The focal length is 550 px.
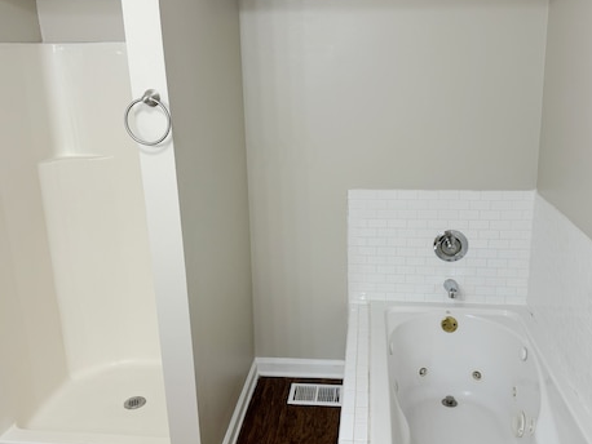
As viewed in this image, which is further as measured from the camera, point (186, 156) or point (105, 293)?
point (105, 293)

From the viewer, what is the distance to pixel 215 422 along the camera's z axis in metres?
2.14

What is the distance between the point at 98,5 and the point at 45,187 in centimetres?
85

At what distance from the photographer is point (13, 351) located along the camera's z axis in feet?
7.69

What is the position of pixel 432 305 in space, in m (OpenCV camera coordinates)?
(0.65, 0.39, 2.60)

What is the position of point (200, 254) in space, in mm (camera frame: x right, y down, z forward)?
(-335, 116, 1956)

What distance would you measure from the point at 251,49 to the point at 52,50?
89cm

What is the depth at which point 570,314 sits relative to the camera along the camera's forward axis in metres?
1.93

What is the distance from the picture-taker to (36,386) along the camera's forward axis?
2.52 m

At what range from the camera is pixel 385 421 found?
1771mm

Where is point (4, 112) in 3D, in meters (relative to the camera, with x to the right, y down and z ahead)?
(-1.19, -0.45, 2.26)

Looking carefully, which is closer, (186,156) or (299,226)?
(186,156)

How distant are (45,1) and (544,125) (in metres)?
2.22

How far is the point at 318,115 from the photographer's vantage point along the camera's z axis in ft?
8.11

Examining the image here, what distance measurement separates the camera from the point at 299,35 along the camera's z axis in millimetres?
2380

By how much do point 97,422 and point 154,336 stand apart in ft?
1.62

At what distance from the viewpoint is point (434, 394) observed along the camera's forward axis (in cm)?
250

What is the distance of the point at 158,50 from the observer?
1601 mm

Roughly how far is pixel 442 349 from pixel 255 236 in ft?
3.37

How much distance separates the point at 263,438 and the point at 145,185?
1307 millimetres
